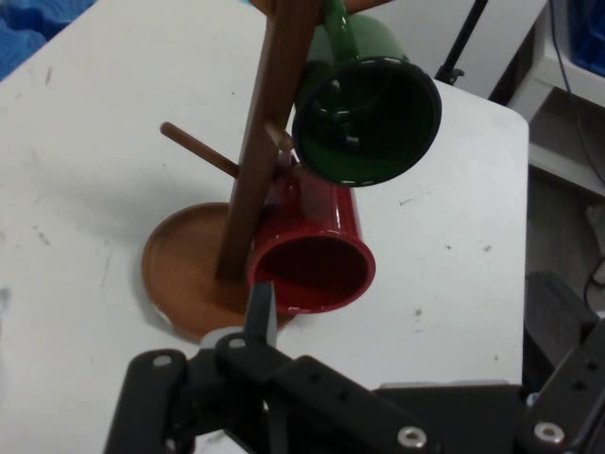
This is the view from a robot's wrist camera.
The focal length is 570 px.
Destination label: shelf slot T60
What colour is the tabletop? White
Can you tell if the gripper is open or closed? Not clearly from this view
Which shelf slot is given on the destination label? The destination label gives shelf slot T60.
Hey, which is nearer the camera, the red mug near 313,261 or the surface at 533,32? The red mug near 313,261 is closer to the camera.
Which has the larger depth value, the surface at 412,153 or the surface at 176,311? The farther one is the surface at 176,311.
How do the surface at 465,302 and the green mug near 368,117 compare, which is closer to the camera? The green mug near 368,117 is closer.
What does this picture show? A black robot gripper is near a wooden stand holding two mugs on a white table.
